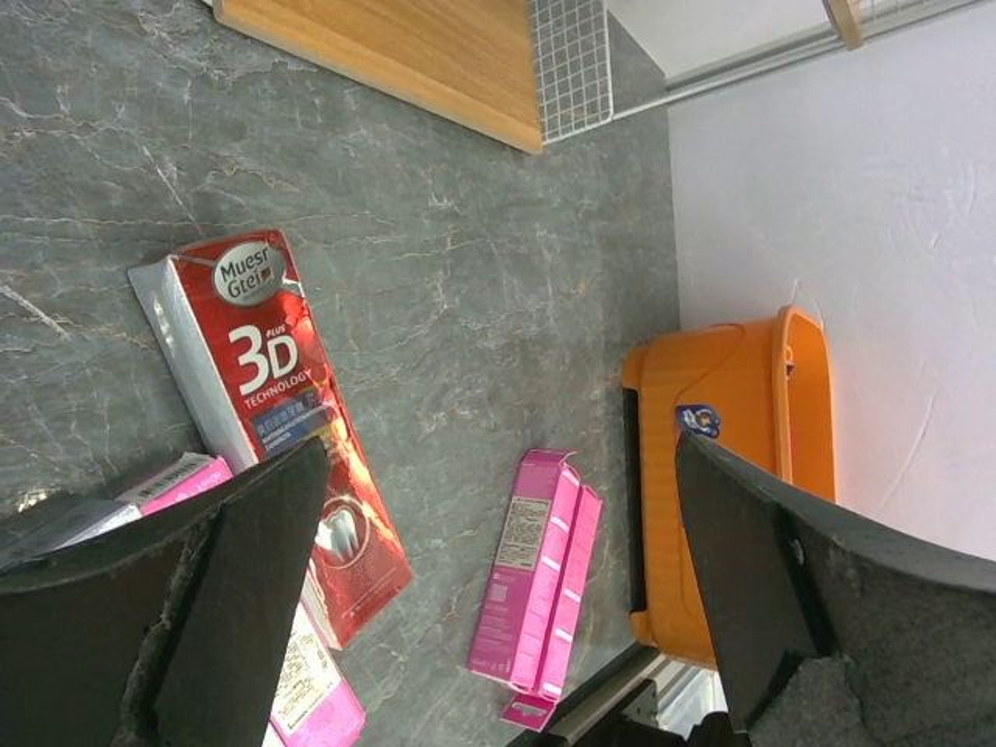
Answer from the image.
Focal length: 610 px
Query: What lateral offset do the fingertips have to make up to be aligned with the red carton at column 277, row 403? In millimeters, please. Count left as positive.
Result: +102
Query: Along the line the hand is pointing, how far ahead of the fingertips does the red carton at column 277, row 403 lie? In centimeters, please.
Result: 8.5
